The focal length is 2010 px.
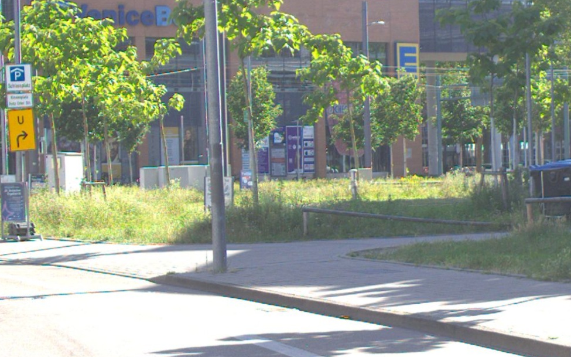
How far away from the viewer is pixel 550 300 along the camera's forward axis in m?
20.2

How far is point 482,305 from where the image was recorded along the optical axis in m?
20.1

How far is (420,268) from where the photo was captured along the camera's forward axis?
2632 cm

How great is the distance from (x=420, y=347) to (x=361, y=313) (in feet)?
12.5

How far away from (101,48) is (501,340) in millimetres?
40017

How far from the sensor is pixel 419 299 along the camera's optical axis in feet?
70.8

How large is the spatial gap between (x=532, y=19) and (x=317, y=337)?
29.5 metres

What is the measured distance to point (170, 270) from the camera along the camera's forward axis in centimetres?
3028

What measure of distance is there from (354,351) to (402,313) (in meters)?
3.46

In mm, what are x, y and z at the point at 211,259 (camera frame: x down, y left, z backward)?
(1274, 1170, -31753)

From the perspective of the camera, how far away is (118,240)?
40012 mm

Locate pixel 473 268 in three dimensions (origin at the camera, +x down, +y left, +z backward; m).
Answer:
(1.14, -2.41, -25.74)

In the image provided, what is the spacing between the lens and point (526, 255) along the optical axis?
85.3ft

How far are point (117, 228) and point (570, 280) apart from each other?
21.4 m

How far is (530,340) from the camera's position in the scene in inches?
657

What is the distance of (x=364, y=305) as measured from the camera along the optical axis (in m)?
21.5

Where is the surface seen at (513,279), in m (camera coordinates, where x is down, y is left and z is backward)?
(1.18, -2.68, -23.51)
